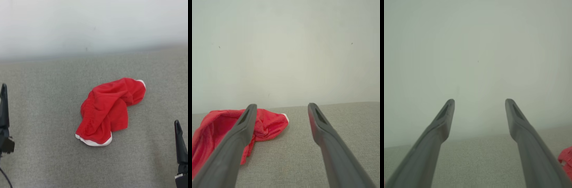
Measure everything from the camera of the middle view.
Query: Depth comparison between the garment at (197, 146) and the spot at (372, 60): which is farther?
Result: The spot at (372, 60)
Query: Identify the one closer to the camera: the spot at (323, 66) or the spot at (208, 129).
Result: The spot at (208, 129)
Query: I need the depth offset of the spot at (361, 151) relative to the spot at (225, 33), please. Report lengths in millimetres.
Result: -318 mm
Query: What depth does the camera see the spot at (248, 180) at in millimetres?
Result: 210 mm
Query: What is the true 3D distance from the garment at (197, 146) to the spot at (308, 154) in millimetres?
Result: 204 mm
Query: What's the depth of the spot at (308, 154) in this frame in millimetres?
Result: 248 mm
